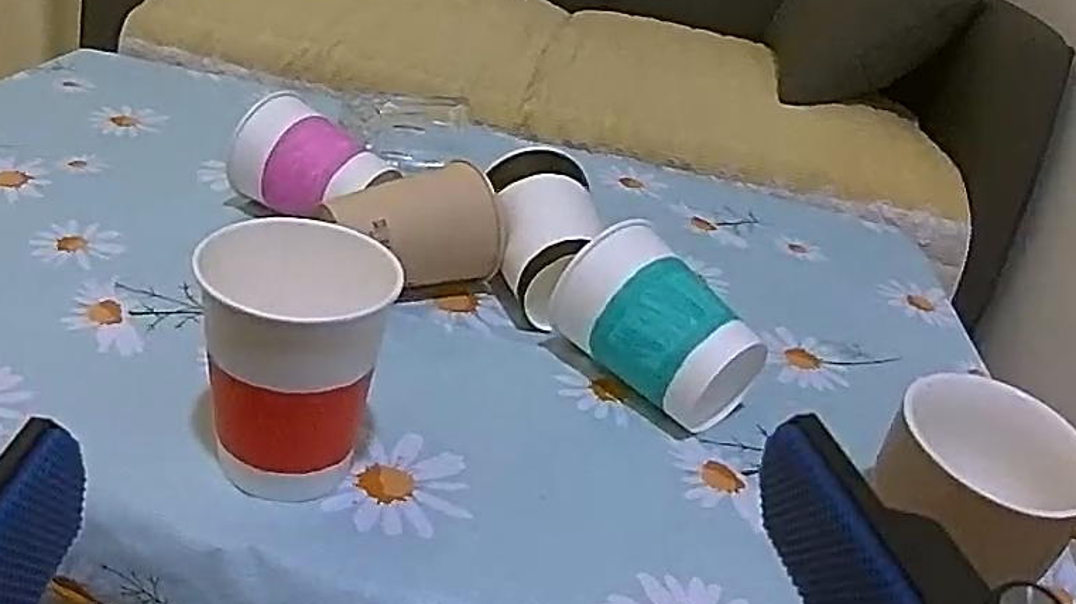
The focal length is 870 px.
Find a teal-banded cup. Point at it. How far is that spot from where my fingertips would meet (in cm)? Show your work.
Where the fingertips would meet: pixel (423, 431), depth ~ 12.9 cm
Teal-banded cup: pixel (633, 304), depth ~ 39.1 cm
Forward = object depth - fingertip depth = 39.1 - 12.9 = 26.2 cm
Right of the fingertips ~ 9.9 cm
Down from the fingertips ~ 1.5 cm
Distance = sqrt(forward**2 + right**2 + down**2) = sqrt(26.2**2 + 9.9**2 + 1.5**2) = 28.0 cm
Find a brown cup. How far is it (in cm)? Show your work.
Pixel: (437, 220)
Opposite edges: (401, 178), (429, 286)
Size in pixels = sqrt((429 - 401)**2 + (286 - 178)**2) = 112 px
Real size ~ 5.9 cm
Distance from the camera = focal length * real size / size in pixels = 870 * 5.9 / 112 = 45.8 cm
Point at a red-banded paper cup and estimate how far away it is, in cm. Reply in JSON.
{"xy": [295, 298], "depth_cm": 29.5}
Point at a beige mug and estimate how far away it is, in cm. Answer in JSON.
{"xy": [977, 456], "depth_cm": 29.3}
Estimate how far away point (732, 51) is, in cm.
124.8
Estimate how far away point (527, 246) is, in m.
0.450
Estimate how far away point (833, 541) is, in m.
0.088
